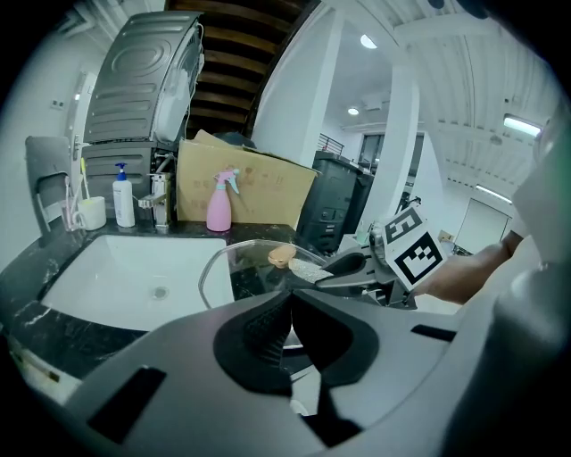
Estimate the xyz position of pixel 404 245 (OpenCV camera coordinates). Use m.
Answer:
(0.131, 0.022, 0.122)

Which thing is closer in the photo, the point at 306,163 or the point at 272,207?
the point at 272,207

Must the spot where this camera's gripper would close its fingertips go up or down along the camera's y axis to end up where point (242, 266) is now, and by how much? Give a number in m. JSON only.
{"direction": "down", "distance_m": 0.043}

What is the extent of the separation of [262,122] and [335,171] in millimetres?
1307

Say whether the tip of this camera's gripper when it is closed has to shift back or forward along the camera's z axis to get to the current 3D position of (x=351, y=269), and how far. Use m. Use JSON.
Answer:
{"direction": "forward", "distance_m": 0.123}

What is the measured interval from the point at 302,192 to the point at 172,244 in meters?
0.523

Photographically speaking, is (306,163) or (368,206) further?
(368,206)

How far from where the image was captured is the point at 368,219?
121.4 centimetres

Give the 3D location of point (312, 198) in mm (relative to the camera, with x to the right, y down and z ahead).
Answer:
(210, -219, 1093)

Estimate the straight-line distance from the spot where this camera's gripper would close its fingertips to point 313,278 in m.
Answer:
0.126

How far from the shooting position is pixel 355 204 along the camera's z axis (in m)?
1.452

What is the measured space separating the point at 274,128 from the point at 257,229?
115.0 cm

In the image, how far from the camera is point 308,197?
1118mm

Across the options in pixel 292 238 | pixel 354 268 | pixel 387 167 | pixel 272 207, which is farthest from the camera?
pixel 387 167

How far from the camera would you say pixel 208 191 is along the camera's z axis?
42.5 cm

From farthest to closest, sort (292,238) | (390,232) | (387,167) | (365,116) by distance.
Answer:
1. (365,116)
2. (387,167)
3. (292,238)
4. (390,232)

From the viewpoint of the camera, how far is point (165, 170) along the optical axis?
0.596 m

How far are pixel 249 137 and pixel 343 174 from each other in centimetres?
184.4

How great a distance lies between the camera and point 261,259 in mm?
341

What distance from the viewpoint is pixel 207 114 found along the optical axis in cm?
146.1

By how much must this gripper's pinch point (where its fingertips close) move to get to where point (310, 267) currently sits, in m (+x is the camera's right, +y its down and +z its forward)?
(0.034, 0.021, 0.119)

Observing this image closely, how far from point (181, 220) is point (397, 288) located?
2.029ft

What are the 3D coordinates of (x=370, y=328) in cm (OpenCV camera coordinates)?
(3.7, 4.6, 4.5)

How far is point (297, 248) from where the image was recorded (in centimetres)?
43.2

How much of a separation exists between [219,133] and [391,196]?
170.0 centimetres

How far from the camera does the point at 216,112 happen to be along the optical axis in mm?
1499

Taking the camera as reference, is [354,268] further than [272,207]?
No
